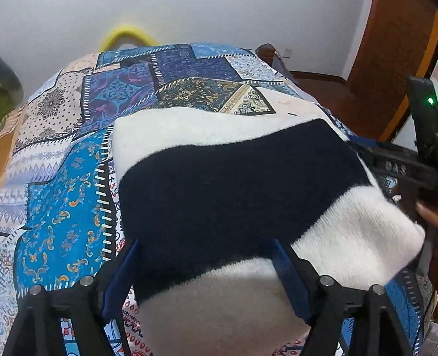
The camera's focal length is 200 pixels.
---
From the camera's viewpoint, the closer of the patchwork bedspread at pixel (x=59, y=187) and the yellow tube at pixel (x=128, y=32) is the patchwork bedspread.
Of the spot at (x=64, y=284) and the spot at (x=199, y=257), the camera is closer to the spot at (x=199, y=257).
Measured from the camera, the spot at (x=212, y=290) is nine centimetres away.
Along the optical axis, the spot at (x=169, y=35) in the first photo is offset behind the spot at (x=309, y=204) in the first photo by ninety-three centimetres.
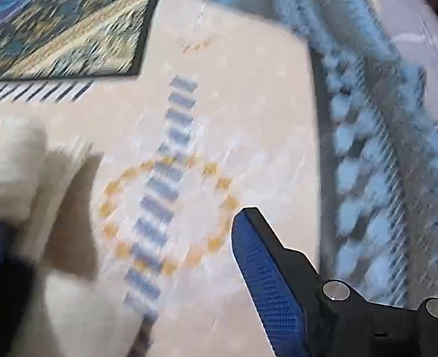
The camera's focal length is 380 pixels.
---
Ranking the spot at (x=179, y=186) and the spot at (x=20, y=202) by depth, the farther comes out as the spot at (x=179, y=186).
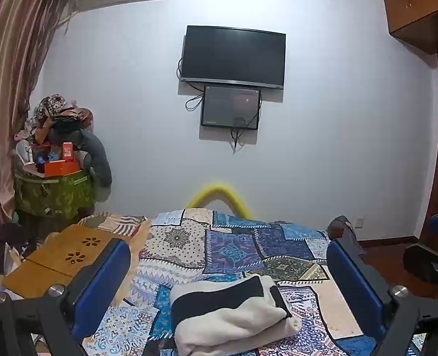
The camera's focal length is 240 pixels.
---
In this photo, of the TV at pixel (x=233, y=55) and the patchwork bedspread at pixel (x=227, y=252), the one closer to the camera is the patchwork bedspread.
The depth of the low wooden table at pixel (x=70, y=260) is sixty-seven centimetres.
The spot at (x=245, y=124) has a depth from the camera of one hundred sixty centimetres.
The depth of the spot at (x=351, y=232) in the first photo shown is eleven centimetres.
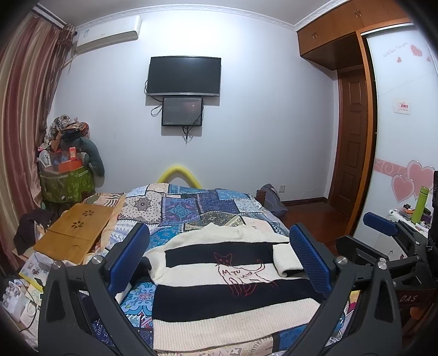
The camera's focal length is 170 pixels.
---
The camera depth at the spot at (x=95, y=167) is one hundred forty-three centimetres.
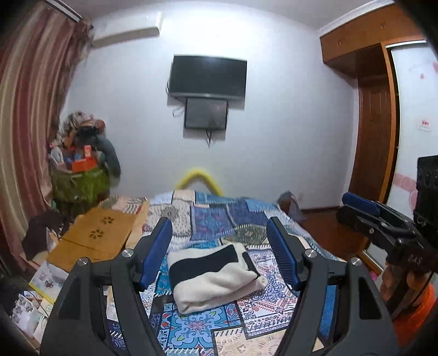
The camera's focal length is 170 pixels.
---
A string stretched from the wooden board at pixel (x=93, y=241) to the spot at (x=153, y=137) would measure one hundred twenty-two centimetres.
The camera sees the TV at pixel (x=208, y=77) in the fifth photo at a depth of one hundred thirty-nine centimetres.
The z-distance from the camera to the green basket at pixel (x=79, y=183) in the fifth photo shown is one hundred eleven centimetres.
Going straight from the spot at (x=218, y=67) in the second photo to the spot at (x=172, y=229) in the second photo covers nine centimetres.
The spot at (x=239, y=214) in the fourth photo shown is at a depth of eighty-four centimetres.
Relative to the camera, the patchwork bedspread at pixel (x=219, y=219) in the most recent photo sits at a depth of eighty-four centimetres.
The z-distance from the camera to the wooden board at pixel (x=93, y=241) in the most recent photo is fifty-four centimetres.
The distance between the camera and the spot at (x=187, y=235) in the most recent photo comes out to seventy-two centimetres.
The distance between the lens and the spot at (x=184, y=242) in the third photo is eighty-five centimetres.
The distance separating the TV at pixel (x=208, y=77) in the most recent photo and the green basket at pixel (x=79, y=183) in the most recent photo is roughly one hundred fifty-four centimetres.
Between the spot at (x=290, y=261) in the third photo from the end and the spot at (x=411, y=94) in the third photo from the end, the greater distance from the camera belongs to the spot at (x=411, y=94) in the third photo from the end.
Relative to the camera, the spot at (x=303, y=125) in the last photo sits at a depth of one hundred seventy-one centimetres.
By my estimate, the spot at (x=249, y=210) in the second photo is eleven centimetres from the camera.
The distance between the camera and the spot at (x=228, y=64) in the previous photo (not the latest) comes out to one hundred fifty-two centimetres.
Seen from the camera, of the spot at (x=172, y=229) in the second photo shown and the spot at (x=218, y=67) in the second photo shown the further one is the spot at (x=218, y=67) in the second photo shown.
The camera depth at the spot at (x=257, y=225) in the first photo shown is eleven centimetres.
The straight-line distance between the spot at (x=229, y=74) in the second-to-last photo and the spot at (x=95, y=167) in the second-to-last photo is one hundred seventy-four centimetres.
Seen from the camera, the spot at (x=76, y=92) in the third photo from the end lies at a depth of one hundred sixty-two centimetres.
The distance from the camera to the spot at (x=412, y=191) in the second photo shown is fourteen centimetres.
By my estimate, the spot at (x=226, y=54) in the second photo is nineteen centimetres from the camera.
